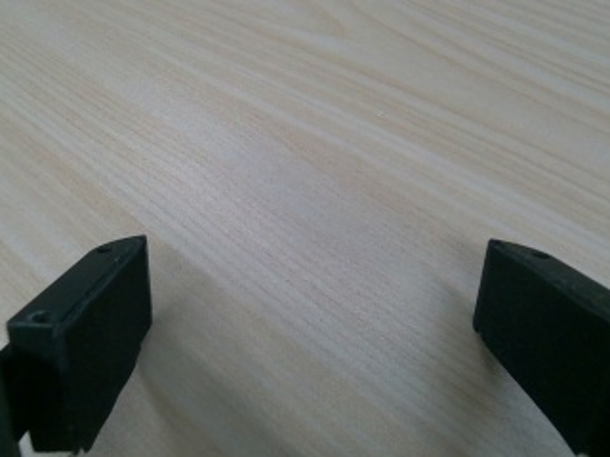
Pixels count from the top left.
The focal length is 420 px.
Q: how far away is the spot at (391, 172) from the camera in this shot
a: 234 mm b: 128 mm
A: b: 128 mm
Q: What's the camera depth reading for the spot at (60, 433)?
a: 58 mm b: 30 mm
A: a: 58 mm
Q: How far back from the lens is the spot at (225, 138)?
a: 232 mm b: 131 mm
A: b: 131 mm
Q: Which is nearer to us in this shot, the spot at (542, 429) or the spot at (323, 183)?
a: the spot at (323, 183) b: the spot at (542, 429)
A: b: the spot at (542, 429)
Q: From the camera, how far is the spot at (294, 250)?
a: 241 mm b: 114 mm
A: b: 114 mm
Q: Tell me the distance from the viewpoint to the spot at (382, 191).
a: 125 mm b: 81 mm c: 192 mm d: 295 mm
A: a: 125 mm
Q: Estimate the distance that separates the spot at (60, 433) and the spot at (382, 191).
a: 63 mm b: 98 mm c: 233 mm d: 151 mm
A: b: 98 mm
